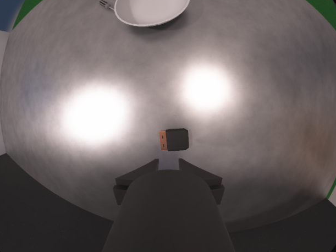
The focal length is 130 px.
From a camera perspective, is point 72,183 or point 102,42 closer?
point 102,42

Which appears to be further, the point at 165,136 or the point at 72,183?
the point at 72,183

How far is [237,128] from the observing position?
206 millimetres

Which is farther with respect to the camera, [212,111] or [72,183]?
[72,183]

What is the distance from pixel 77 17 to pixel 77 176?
408 millimetres

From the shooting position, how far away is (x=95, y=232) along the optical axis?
8.96 inches

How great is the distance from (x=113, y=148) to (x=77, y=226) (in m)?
0.28

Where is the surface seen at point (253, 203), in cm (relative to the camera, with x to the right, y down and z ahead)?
(21.7, 19.5, 23.6)

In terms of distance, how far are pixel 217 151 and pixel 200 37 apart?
0.20 metres

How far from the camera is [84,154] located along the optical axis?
245 mm

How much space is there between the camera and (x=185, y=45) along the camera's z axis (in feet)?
0.61

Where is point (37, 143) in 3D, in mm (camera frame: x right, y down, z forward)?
(-426, 61, 266)

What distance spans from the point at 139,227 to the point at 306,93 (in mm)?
377

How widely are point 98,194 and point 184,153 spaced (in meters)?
0.25

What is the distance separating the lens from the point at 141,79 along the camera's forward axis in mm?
204

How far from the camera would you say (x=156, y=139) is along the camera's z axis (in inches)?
8.75

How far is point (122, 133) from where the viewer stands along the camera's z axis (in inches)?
8.90

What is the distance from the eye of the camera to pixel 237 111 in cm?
20.0

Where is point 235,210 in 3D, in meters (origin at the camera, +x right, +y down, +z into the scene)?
(0.169, 0.211, 0.244)

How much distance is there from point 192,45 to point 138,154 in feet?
0.70

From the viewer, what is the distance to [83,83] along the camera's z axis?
21.3 cm
